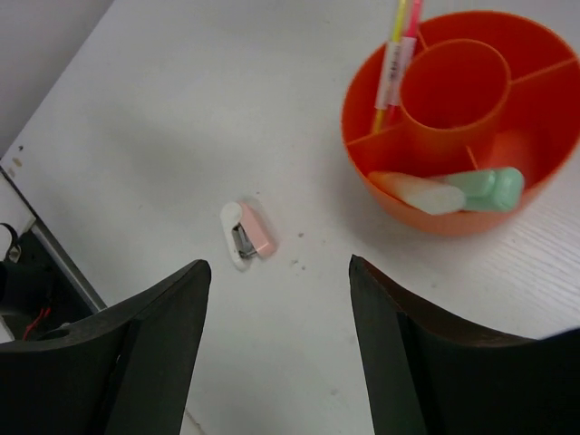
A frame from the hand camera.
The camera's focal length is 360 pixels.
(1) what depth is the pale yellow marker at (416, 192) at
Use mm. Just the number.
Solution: 213
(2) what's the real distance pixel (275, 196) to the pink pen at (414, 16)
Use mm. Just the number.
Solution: 202
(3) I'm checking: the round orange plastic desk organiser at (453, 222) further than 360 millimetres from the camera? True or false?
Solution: False
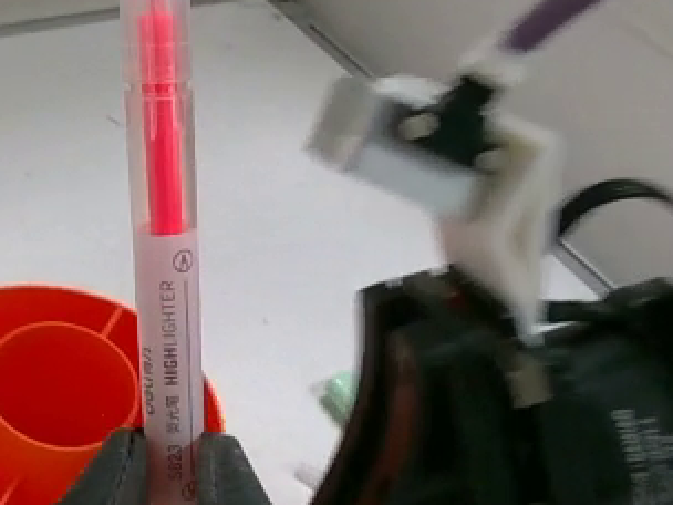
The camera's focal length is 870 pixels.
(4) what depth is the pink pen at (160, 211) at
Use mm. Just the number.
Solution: 122
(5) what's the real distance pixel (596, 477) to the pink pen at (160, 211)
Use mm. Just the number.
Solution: 145
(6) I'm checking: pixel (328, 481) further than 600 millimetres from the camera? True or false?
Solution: False
